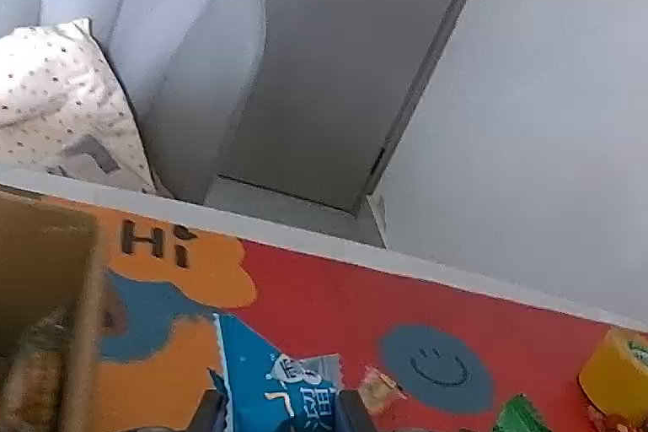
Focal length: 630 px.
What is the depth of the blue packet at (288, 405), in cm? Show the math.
Physical size ≈ 2.4 cm
Edge pixels: (227, 405), (334, 405)
Apparent size = 334 - 227 = 107 px
Distance from the camera = focal length * physical size / apparent size = 630 * 2.4 / 107 = 14.1 cm
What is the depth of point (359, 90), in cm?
194.0
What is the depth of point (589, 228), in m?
1.091
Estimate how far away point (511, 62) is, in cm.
146.8
